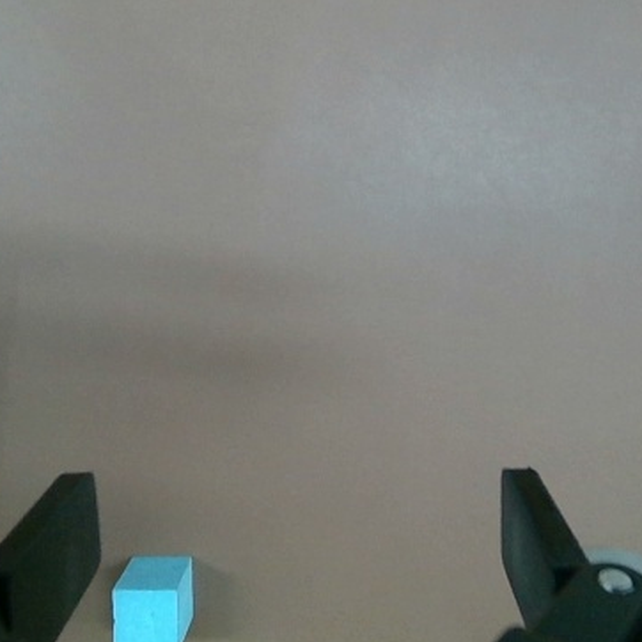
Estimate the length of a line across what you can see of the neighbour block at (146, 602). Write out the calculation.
True span ≈ 7.2 cm
Edges: (114, 602), (192, 602)
Apparent span = 192 - 114 = 78 px
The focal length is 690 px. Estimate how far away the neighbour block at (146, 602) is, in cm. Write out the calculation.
Distance = focal length * true span / apparent span = 690 * 7.2 / 78 = 63.7 cm
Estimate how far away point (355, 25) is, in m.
0.635
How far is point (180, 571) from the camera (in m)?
0.642
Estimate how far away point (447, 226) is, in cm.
64.5
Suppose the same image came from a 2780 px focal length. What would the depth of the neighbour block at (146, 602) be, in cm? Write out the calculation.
Distance = focal length * true span / apparent span = 2780 * 7.2 / 78 = 256.6 cm
